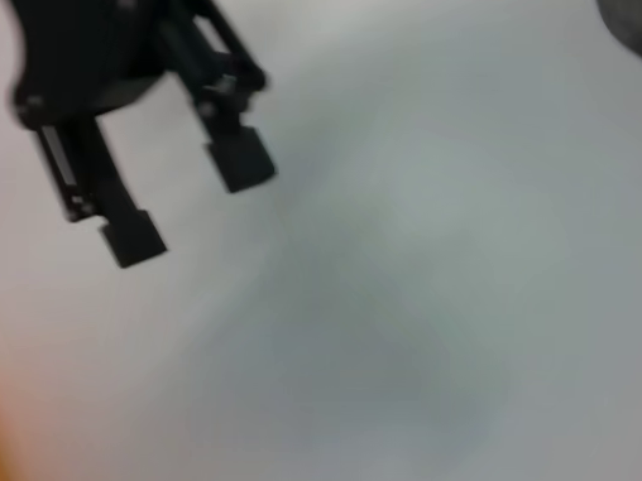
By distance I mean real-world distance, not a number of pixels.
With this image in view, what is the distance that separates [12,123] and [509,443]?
13.49 inches

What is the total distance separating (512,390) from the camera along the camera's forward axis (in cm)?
30.4

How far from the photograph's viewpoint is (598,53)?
34.6 centimetres

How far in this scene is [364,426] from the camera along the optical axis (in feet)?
1.050

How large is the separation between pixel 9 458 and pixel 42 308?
0.077 metres

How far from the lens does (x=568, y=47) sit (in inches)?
13.89

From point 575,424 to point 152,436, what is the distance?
187 millimetres

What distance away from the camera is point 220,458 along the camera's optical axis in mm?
338

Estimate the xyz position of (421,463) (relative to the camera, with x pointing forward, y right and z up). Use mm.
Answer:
(306, 40, -89)

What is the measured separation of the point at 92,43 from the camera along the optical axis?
22.3cm

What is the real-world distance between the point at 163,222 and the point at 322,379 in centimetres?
12.6

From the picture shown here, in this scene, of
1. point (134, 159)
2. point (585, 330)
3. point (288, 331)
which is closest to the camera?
point (585, 330)

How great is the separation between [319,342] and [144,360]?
9.0 centimetres

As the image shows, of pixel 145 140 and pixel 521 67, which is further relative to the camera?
pixel 145 140

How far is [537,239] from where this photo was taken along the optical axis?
1.062 feet

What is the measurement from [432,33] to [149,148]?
162mm

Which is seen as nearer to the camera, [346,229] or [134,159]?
[346,229]

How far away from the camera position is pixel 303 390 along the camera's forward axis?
33.6cm

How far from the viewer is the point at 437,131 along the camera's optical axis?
0.360 meters

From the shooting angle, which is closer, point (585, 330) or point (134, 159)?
point (585, 330)

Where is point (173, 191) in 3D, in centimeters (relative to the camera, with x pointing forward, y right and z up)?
(40.5, -7.7, 2.6)

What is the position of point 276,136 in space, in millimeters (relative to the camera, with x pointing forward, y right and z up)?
(394, -23, 53)

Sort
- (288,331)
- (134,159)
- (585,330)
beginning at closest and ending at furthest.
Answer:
(585,330), (288,331), (134,159)
